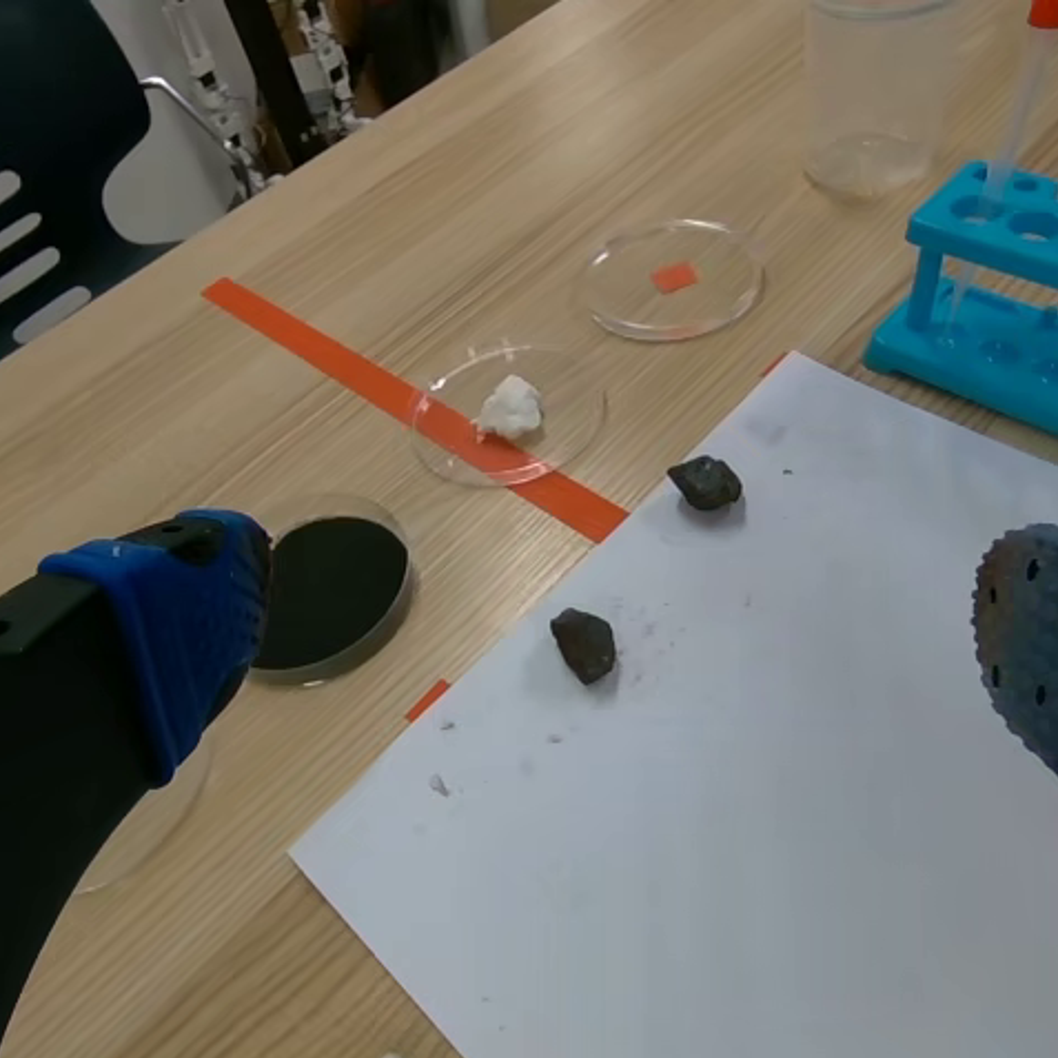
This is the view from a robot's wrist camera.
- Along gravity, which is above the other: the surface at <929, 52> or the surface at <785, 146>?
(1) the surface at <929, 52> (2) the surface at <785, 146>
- 1
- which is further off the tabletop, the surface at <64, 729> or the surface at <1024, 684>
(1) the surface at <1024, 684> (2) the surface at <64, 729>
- 2
